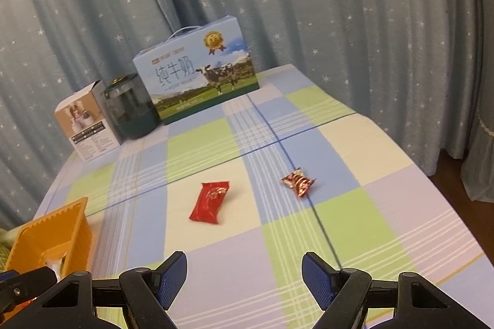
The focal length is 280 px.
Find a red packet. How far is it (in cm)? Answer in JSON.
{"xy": [209, 202], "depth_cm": 39.5}
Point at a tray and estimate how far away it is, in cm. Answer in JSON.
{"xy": [61, 231], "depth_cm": 45.6}
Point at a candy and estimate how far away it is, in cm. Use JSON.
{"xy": [297, 182], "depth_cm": 38.5}
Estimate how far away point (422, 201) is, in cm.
30.8
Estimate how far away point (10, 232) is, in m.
0.948
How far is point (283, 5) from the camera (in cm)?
72.1
